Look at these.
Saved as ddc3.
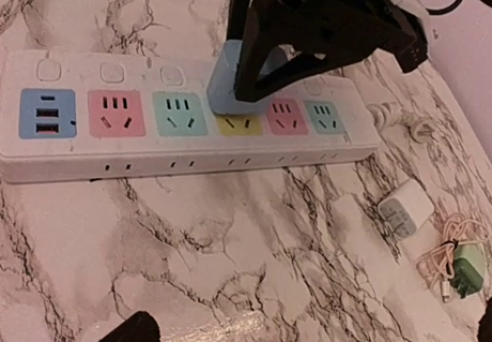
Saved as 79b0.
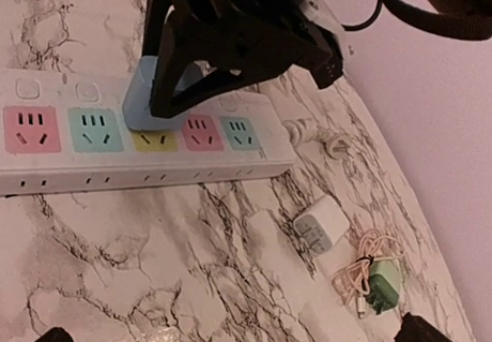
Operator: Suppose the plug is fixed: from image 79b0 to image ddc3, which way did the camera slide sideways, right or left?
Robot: Left
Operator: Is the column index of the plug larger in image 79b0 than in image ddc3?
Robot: No
